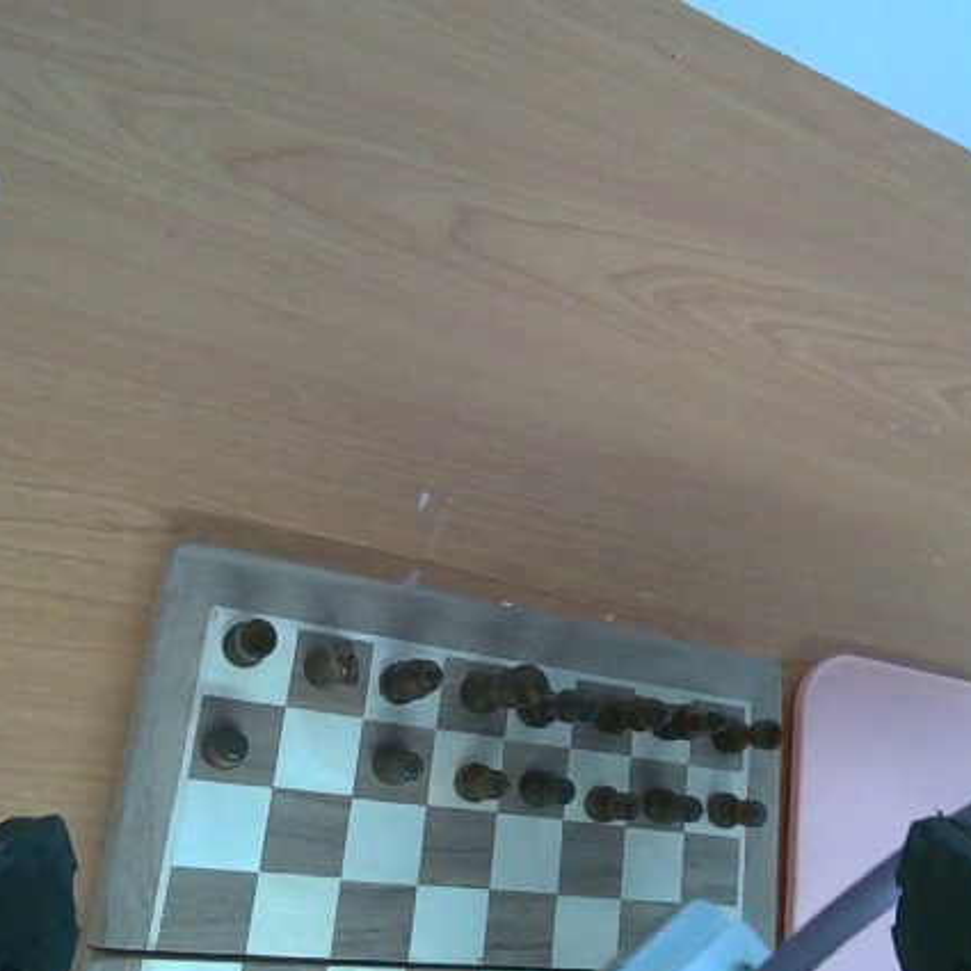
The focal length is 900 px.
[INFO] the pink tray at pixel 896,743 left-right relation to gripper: right
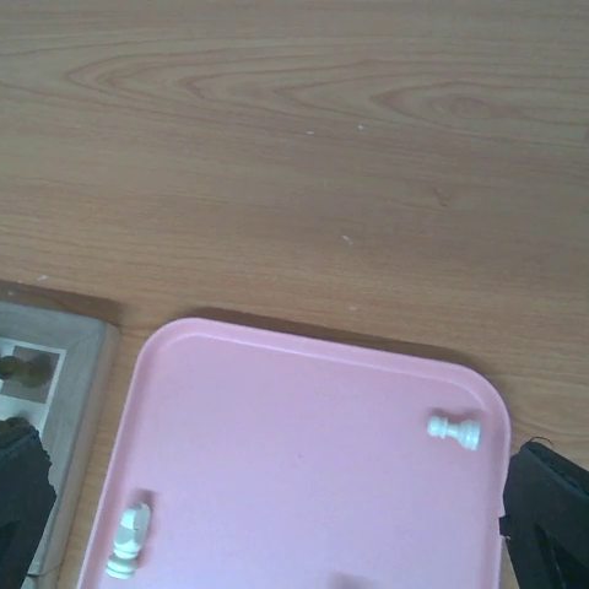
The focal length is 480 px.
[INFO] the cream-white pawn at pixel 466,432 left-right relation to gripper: right
